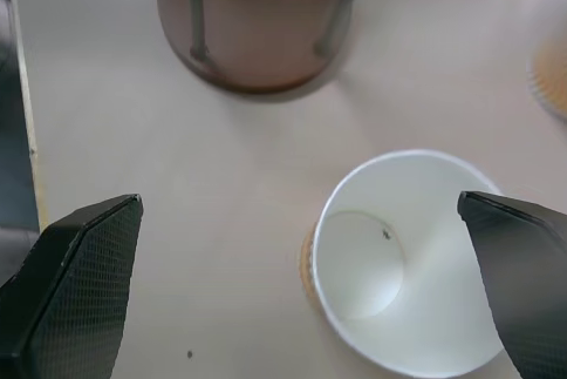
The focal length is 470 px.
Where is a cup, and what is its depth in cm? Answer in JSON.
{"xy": [389, 270], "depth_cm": 22.9}
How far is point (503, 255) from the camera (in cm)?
8.5
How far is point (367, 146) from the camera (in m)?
0.249
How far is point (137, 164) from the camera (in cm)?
23.3
